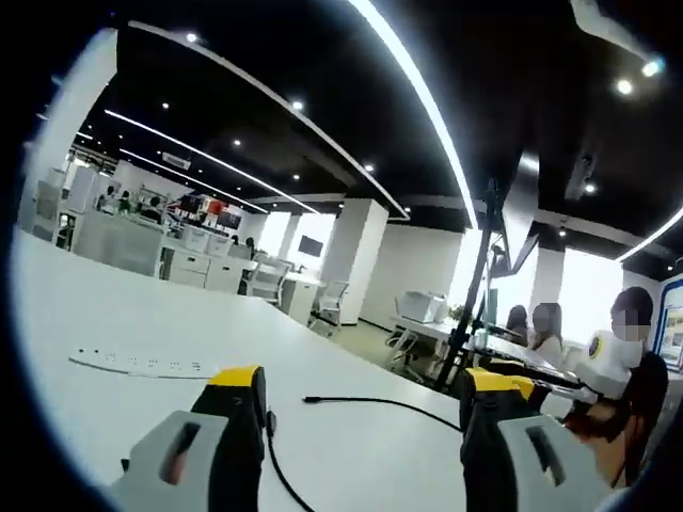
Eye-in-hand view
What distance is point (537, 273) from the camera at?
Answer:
Around 3441 mm.
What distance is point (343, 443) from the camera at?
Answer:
Around 247 mm.
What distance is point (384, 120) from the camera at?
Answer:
Around 2434 mm.
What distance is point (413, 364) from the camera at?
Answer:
Around 2364 mm.
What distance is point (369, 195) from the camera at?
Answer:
Around 4692 mm.
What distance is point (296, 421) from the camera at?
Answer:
Around 267 mm.
